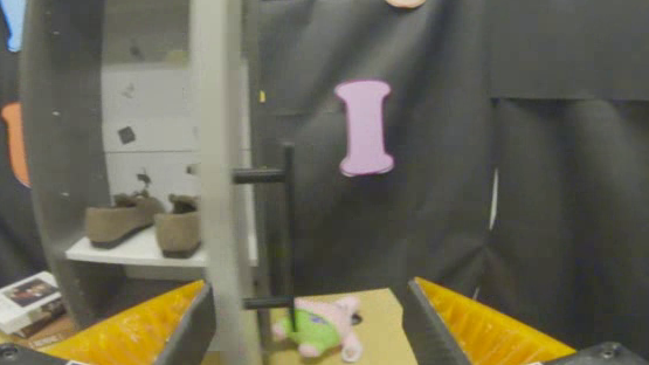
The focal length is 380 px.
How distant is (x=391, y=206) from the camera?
125.8 cm

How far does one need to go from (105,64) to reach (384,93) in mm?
802

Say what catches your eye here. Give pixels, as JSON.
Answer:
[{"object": "grey shoe cabinet", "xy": [61, 101]}, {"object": "dark bar handle", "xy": [285, 224]}, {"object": "white shelf", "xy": [137, 253]}]

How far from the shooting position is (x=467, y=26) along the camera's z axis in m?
1.154

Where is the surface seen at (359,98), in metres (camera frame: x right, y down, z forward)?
(0.109, -0.290, 1.139)

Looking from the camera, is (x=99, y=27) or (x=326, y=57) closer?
(x=99, y=27)

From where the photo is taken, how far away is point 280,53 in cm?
105.4

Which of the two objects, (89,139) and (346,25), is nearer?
(89,139)

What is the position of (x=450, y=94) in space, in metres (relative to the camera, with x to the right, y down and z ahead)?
(0.426, -0.331, 1.204)

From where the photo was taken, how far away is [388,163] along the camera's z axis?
1.205 metres

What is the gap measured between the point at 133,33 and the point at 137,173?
14.89 inches

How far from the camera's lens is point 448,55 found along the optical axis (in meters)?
1.176

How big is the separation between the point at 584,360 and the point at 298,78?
109.0 centimetres

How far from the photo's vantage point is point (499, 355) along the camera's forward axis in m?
0.095

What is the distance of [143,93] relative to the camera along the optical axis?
2.550 feet

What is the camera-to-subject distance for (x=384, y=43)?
3.672 ft

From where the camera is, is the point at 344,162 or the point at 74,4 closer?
the point at 74,4

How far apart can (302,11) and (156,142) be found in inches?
24.50
